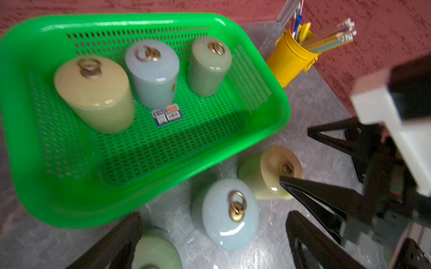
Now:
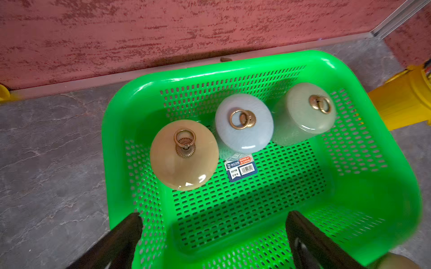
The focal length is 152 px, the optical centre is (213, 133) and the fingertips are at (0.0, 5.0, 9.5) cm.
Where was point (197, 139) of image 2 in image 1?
[102, 65]
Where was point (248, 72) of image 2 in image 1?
[157, 25]
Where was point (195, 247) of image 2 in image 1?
[124, 181]
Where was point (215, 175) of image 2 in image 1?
[142, 122]
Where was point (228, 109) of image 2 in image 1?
[135, 48]
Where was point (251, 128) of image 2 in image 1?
[156, 61]
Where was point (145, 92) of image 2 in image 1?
[49, 34]
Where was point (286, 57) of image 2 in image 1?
[189, 16]
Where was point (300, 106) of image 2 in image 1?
[202, 50]
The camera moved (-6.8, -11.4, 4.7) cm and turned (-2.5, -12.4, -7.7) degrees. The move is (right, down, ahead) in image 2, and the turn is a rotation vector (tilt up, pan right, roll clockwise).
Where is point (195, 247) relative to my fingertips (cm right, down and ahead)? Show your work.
Same point in image 1: (124, 181)
Lens distortion: small
Without the rotation = (124, 181) rotated by (2.5, 12.4, 7.7) degrees = (160, 161)
Parallax in y = 161 - 247 = -86 px
Pixels from centre = 161 - 133 = 28 px
Depth = (focal length * move down - pixels from centre * move ahead) / parallax = (152 * (-11.4) - 28 * 4.7) / (-86) = (-1732.8 - 131.6) / (-86) = -1864.4 / (-86) = 21.7 cm
Right of the camera ≈ -2.6 cm
Down from the camera ≈ 15.4 cm
Offset = (right, down, depth) - fingertips = (-2.6, 15.4, 21.7) - (0.0, 5.0, 9.5) = (-2.6, 10.4, 12.2) cm
Is that point where the fingertips would close? no
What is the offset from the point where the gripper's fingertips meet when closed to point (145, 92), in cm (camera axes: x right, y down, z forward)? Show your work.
Same point in image 1: (49, 34)
Lens distortion: small
Without the rotation = (49, 34) rotated by (2.5, 12.4, 7.7) degrees = (116, 26)
Parallax in y = 26 - 92 = -66 px
Pixels from centre = 26 - 133 = -107 px
Depth = (focal length * move down - pixels from centre * move ahead) / parallax = (152 * (-11.4) - (-107) * 4.7) / (-66) = (-1732.8 - (-502.9)) / (-66) = -1229.9 / (-66) = 18.6 cm
Right of the camera ≈ -8.4 cm
Down from the camera ≈ -4.7 cm
Offset = (right, down, depth) - fingertips = (-8.4, -4.7, 18.6) - (0.0, 5.0, 9.5) = (-8.4, -9.7, 9.1) cm
Is that point where the fingertips would close? no
